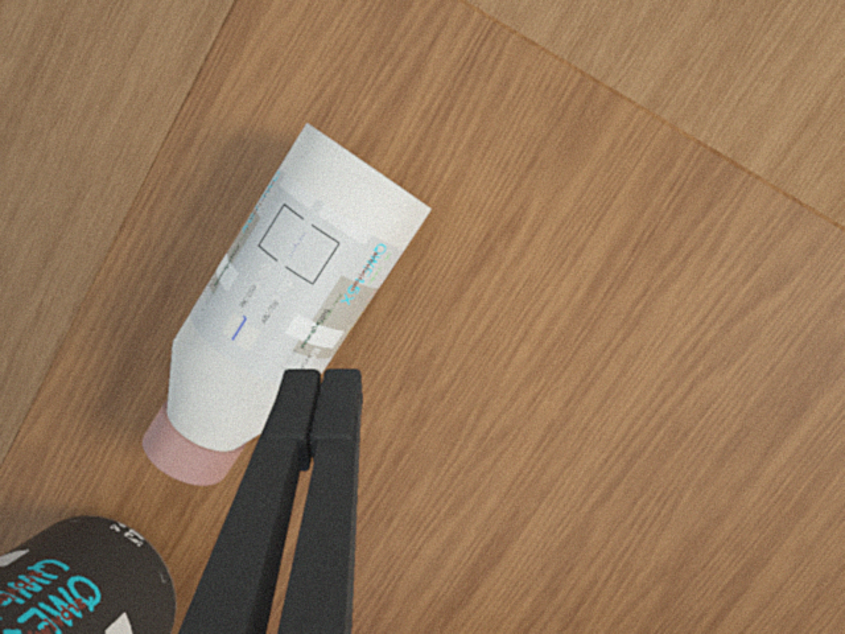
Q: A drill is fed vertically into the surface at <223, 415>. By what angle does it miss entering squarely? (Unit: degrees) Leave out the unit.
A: 32
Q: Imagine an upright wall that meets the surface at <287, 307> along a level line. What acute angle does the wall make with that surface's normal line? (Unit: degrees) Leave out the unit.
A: 18
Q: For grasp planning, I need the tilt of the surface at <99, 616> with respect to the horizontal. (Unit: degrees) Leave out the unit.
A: 90
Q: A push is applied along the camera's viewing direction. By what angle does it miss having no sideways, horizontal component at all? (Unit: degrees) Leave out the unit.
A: 10
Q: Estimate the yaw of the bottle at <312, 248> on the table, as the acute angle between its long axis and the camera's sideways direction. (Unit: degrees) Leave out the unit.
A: 55
